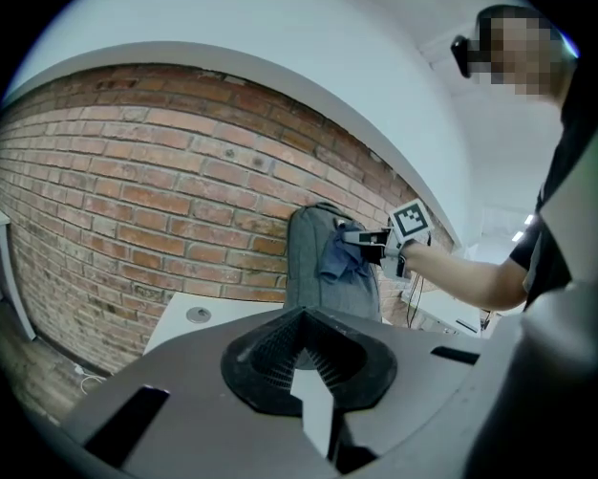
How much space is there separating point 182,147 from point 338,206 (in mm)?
534

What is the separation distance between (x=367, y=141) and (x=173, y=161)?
626mm

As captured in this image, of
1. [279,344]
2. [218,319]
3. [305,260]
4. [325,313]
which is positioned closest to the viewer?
[279,344]

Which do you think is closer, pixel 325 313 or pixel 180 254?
pixel 325 313

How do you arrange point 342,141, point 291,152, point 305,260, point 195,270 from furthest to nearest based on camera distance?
point 342,141, point 291,152, point 195,270, point 305,260

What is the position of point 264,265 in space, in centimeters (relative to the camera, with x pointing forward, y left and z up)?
(45.0, 11.2, -8.3)

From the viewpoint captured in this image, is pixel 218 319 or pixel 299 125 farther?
pixel 299 125

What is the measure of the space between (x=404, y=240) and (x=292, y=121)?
46.3 centimetres

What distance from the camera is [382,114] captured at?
13.20 inches

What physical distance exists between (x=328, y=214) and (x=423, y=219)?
0.262 metres

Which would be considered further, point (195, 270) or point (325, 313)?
point (195, 270)

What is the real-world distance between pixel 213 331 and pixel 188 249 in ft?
1.276

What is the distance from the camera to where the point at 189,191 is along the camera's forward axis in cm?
32.3

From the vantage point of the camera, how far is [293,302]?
0.875 feet

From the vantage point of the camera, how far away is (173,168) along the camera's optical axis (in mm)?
291

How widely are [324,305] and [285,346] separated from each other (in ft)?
0.621

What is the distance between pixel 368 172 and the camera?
0.543 m

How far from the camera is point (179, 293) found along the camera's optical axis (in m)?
0.353

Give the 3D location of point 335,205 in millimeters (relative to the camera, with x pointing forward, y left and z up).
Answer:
(513, -136, 127)

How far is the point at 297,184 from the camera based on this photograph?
0.440 m

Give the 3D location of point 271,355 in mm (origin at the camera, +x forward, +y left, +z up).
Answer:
(68, 15, -66)

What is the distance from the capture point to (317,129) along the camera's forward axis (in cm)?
42.0

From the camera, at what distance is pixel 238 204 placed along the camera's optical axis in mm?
383
